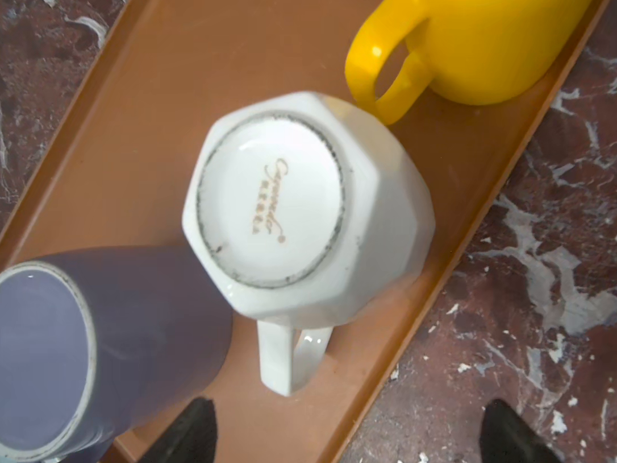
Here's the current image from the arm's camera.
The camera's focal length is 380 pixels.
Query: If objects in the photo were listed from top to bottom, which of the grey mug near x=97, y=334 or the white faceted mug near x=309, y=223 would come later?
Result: The grey mug
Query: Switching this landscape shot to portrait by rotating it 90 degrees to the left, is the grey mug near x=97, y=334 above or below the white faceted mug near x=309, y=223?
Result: Below
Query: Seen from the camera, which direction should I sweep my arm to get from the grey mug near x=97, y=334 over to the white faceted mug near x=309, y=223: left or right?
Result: Right
